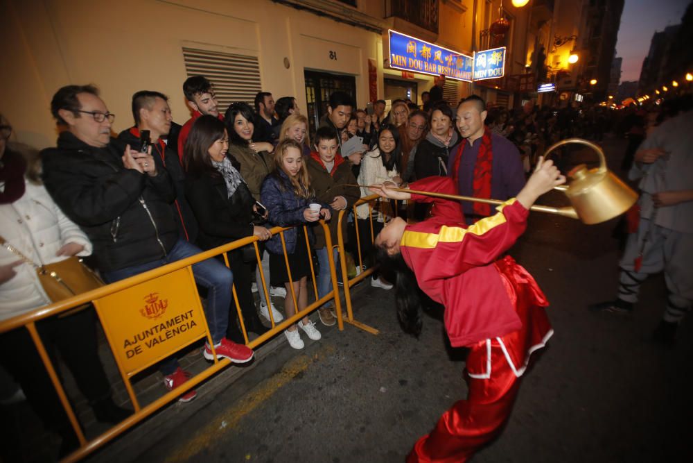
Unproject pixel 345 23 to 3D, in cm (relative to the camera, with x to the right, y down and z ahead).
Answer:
(-3, -579, 844)

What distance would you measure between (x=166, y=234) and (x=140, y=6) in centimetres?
448

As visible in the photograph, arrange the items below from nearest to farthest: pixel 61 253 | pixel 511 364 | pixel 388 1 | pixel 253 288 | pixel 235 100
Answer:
pixel 511 364 < pixel 61 253 < pixel 253 288 < pixel 235 100 < pixel 388 1

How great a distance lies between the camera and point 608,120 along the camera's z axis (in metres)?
33.1

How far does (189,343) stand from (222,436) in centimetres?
76

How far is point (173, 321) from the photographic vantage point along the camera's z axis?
7.57 feet

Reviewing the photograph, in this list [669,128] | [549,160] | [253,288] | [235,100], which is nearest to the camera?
[549,160]

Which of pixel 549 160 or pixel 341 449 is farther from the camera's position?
pixel 341 449

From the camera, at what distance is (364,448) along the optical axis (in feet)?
7.07

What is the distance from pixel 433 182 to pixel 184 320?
2213mm

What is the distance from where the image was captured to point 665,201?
2.65 m

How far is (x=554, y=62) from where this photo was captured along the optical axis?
28.7 metres

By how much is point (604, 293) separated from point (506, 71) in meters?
19.9

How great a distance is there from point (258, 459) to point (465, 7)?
708 inches

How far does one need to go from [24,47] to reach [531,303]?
5932 mm

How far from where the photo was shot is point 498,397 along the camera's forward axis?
5.20ft

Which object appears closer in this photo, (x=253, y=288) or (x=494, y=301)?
(x=494, y=301)

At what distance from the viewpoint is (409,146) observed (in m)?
4.80

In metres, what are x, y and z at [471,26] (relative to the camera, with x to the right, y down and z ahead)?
(6.19, -10.12, 14.99)

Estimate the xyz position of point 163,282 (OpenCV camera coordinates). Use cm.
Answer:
(-134, 37, 221)

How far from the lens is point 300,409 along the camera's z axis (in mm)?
2510

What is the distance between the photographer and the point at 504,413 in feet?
5.41

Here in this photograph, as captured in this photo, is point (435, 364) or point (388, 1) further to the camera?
point (388, 1)
